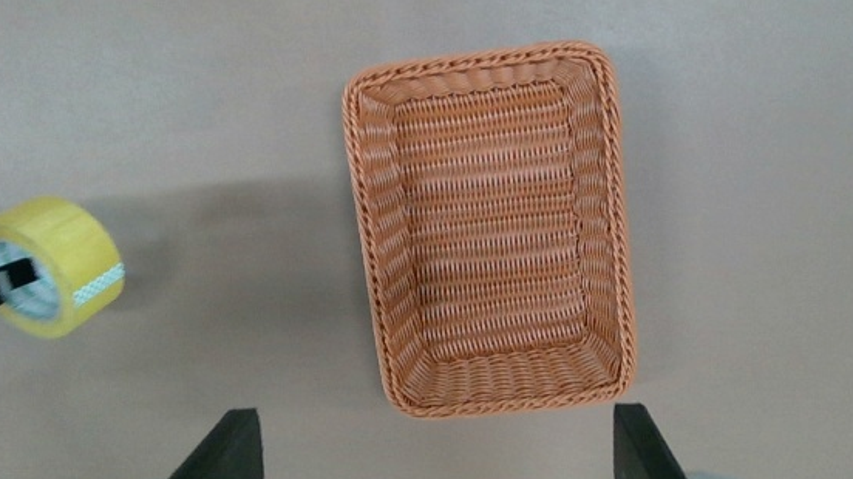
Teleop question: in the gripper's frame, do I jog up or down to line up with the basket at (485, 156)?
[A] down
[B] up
[B] up
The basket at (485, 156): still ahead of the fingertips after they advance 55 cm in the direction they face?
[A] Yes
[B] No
[B] No
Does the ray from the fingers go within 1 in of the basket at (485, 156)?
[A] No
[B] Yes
[A] No
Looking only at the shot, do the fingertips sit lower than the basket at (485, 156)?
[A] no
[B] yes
[B] yes
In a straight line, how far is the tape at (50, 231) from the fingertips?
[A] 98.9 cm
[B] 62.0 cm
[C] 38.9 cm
[C] 38.9 cm
